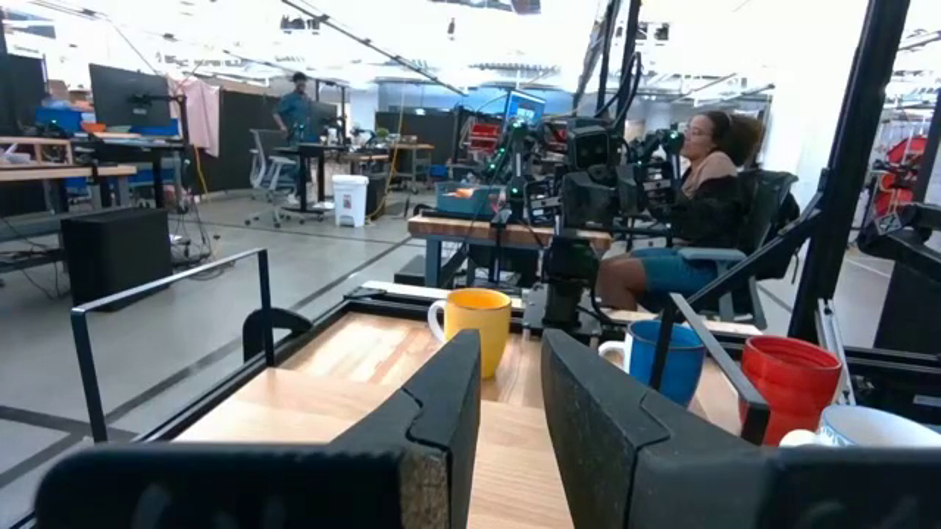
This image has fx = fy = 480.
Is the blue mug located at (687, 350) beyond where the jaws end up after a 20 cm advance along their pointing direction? yes
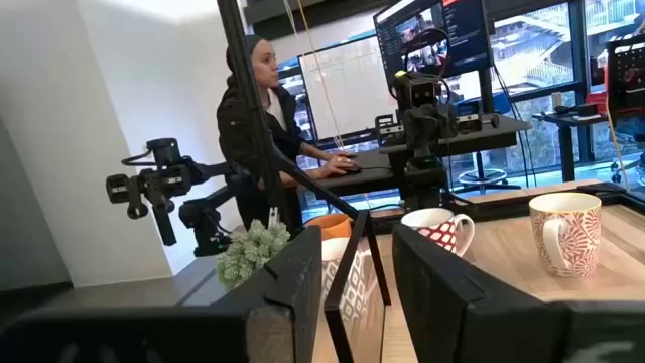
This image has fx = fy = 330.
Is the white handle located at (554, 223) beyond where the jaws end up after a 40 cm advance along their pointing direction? no
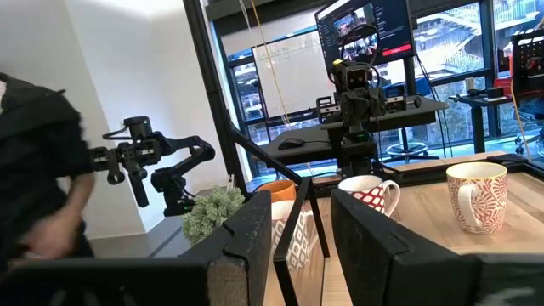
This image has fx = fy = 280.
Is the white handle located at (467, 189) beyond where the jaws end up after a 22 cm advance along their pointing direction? yes
